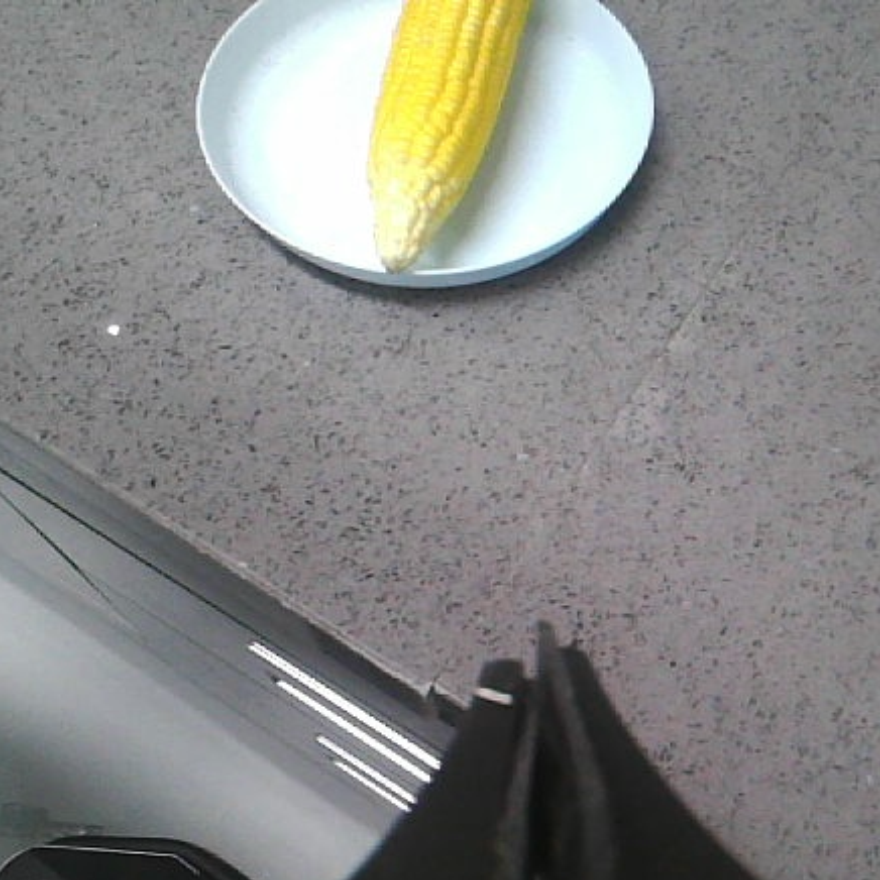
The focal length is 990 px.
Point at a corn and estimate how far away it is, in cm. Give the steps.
Pixel: (455, 49)
Edges: (375, 113), (486, 143)
Span in the image = sqrt((486 - 375)^2 + (143 - 113)^2) = 115 px
True span ≈ 4.3 cm
Depth = focal length * true span / span in the image = 990 * 4.3 / 115 = 37.0 cm
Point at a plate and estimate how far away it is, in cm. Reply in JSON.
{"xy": [289, 89], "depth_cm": 42.8}
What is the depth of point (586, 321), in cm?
38.0
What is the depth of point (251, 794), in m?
1.103
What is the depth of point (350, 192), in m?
0.403
